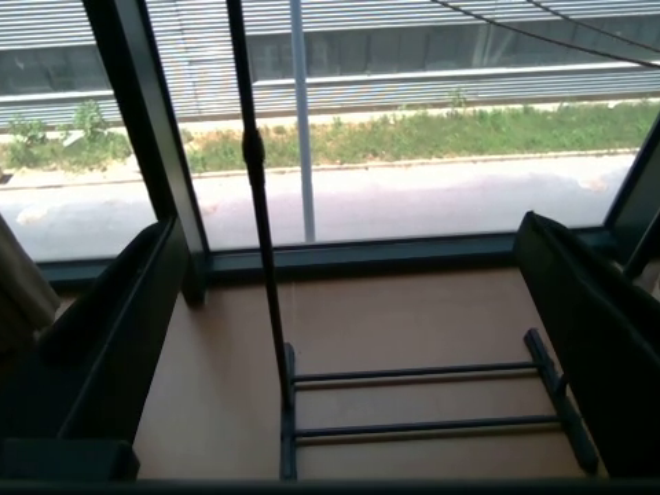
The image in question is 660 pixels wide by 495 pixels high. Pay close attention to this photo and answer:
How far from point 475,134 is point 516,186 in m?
0.236

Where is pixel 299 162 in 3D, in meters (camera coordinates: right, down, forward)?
(-0.093, -0.256, 1.360)

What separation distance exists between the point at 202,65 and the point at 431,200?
0.785 meters

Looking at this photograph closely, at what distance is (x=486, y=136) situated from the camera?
4.462ft

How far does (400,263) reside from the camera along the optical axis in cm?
136.8

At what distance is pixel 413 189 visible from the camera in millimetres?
1419

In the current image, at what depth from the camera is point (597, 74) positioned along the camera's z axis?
1243mm

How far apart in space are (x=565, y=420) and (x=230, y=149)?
3.572 feet

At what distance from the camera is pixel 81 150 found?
4.190 ft

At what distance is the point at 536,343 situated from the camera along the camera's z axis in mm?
1102

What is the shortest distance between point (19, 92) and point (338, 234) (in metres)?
0.986

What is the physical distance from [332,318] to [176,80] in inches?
29.62

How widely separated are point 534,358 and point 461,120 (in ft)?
2.259

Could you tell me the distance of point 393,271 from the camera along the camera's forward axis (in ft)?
4.479

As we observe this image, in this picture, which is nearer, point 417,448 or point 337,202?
point 417,448

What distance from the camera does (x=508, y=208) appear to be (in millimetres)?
1492

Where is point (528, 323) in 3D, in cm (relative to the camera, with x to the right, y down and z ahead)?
(52.5, 20.2, 119.2)

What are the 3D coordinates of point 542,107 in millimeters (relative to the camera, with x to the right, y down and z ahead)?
(615, -404, 1307)

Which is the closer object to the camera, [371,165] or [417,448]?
[417,448]

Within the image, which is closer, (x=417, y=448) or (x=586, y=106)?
(x=417, y=448)

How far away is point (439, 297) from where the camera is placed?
1.275m
